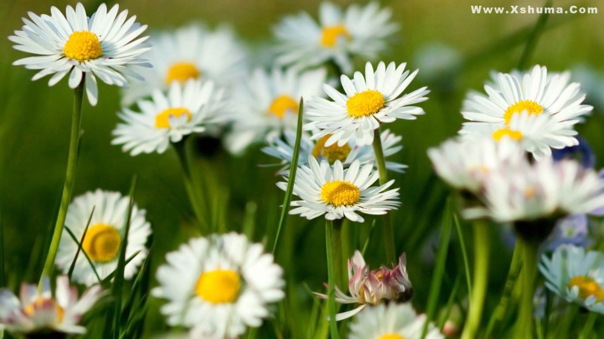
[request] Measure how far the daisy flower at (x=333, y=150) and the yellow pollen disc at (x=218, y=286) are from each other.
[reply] 63 mm
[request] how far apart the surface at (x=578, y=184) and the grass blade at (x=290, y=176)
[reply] 52 mm
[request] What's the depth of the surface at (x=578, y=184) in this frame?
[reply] 153 mm
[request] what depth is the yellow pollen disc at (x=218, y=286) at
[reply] 165 mm
